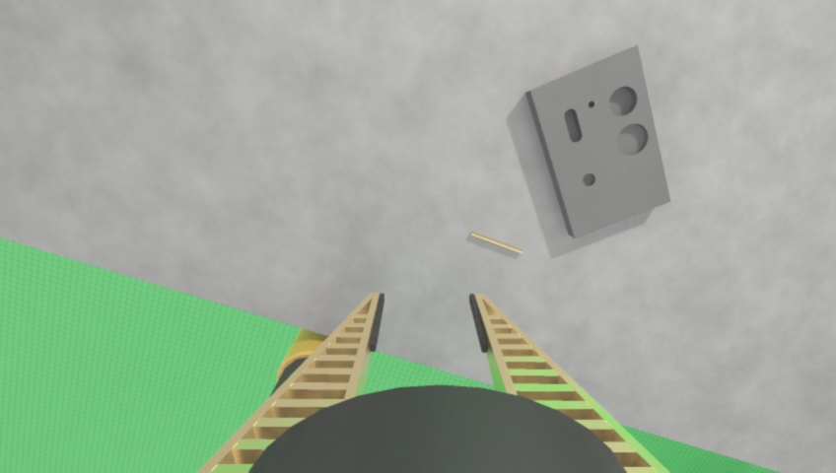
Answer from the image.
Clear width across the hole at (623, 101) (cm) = 3cm
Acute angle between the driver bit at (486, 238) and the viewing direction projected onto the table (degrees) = 65°
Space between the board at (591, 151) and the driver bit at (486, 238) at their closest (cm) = 6cm
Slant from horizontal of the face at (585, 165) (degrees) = 0°
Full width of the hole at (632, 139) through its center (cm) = 3cm
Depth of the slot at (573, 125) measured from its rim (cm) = 1cm
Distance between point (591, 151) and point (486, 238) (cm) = 15cm
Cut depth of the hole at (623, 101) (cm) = 1cm
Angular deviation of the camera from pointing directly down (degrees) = 16°
